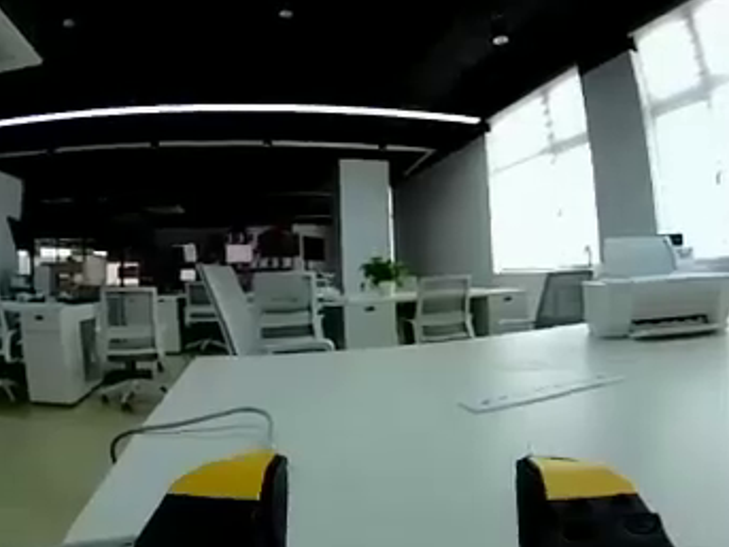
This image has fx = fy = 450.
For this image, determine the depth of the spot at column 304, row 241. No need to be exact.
Roughly 20 feet.
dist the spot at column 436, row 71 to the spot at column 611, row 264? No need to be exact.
Roughly 11 feet.
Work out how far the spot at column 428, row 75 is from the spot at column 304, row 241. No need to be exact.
Straight line: 10 feet.
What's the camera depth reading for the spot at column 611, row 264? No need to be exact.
4 feet.
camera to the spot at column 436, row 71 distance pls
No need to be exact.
The spot at column 436, row 71 sits about 13 feet away.
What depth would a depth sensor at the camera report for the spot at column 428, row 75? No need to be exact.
Maybe 13 feet.
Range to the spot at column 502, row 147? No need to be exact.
Maybe 16 feet.
